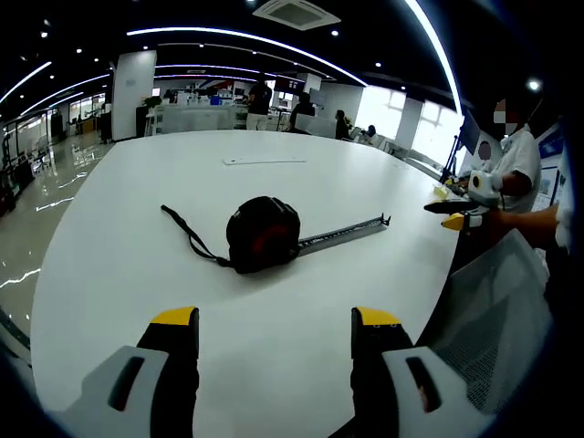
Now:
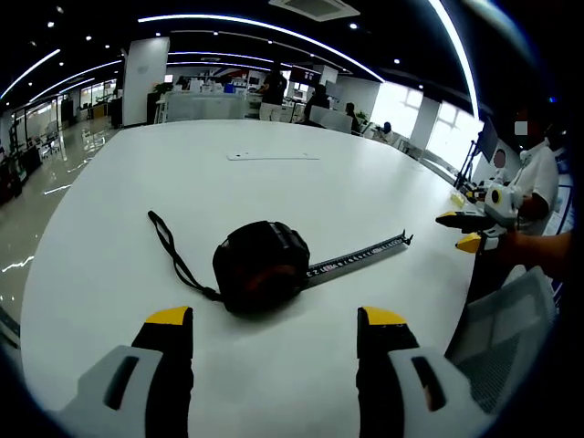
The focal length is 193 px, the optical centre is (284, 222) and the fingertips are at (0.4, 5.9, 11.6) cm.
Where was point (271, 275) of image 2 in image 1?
[272, 236]
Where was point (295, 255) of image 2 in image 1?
[289, 220]
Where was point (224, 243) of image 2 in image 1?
[236, 213]
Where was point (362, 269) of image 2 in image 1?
[346, 243]
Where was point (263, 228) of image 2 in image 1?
[264, 200]
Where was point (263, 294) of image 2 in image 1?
[266, 253]
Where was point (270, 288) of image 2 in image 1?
[271, 248]
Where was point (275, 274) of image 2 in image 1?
[274, 234]
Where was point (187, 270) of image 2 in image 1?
[202, 243]
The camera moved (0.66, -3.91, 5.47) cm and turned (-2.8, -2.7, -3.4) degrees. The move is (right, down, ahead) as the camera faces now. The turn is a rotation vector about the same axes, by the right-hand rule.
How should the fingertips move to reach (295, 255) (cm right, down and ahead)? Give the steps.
In image 1: (289, 220)
Lens distortion: small
With the camera's turn undone = (289, 220) rotated by (2.8, 2.7, 3.4) degrees = (299, 211)
Shift in y = 211 - 255 = -44 px
Pixels from centre = 211 - 222 = -11 px
Depth = (focal length * move down - pixels from centre * move ahead) / shift = (193 * (-3.91) - (-11) * 5.47) / (-44) = (-754.63 - (-60.17)) / (-44) = -694.46 / (-44) = 15.8 cm
Right of the camera = (x - centre x) * depth / focal length = (295 - 284) * 15.8 / 193 = 0.9 cm
Down from the camera = (y - centre y) * depth / focal length = (255 - 222) * 15.8 / 193 = 2.7 cm
From the fingertips = (right, down, depth) - fingertips = (0.9, 2.7, 15.8) - (0.4, 5.9, 11.6) = (0.5, -3.2, 4.2) cm
Between the fingers? no
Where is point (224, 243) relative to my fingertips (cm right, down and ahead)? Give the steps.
In image 1: (236, 213)
Lens distortion: small
With the camera's turn undone = (236, 213) rotated by (2.8, 2.7, 3.4) degrees = (246, 201)
Shift in y = 201 - 243 = -42 px
Pixels from centre = 201 - 222 = -21 px
Depth = (focal length * move down - pixels from centre * move ahead) / shift = (193 * (-3.91) - (-21) * 5.47) / (-42) = (-754.63 - (-114.87)) / (-42) = -639.76 / (-42) = 15.2 cm
Right of the camera ~ -4.9 cm
Down from the camera ~ 1.7 cm
From the fingertips = (right, down, depth) - fingertips = (-4.9, 1.7, 15.2) - (0.4, 5.9, 11.6) = (-5.3, -4.2, 3.6) cm
Between the fingers? no
